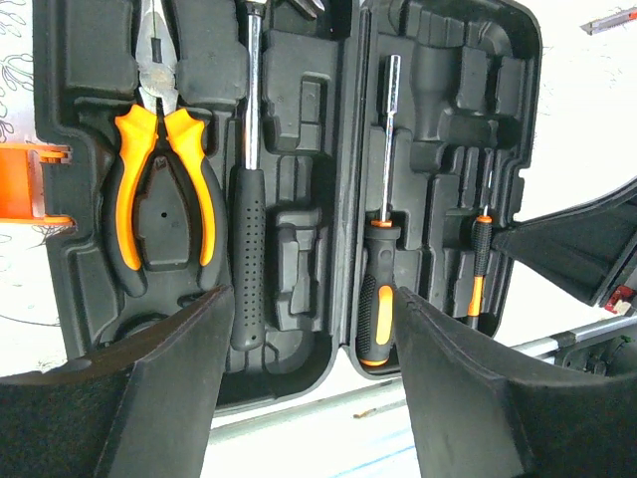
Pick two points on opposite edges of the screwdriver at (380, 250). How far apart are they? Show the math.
Actual size: about 19.6 cm
Edge pixels: (372, 366), (396, 55)
Size in the image = sqrt((396 - 372)^2 + (366 - 55)^2) = 312 px
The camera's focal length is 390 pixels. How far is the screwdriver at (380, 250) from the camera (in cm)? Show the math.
Distance = focal length * actual size / size in the image = 390 * 19.6 / 312 = 24.5 cm
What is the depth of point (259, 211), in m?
0.211
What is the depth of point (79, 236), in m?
0.171
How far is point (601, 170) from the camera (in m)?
0.380
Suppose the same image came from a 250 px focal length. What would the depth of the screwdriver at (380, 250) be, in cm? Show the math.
Distance = focal length * actual size / size in the image = 250 * 19.6 / 312 = 15.7 cm
